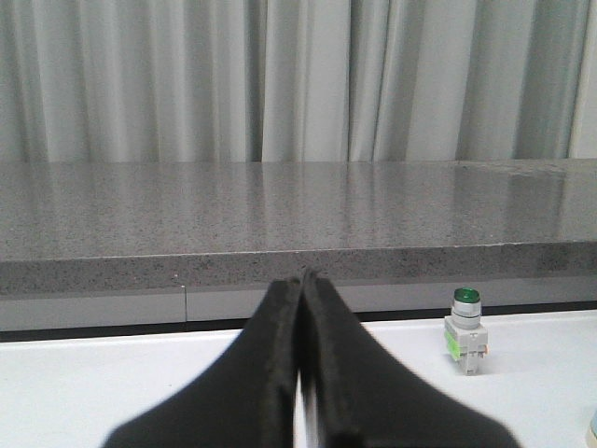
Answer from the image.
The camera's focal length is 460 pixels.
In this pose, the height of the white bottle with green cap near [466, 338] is 80 millimetres.
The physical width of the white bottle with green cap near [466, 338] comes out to 39 millimetres.
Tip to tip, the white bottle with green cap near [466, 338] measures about 84 millimetres.
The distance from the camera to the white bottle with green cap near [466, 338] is 446 millimetres.
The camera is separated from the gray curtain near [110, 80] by 1063 millimetres.
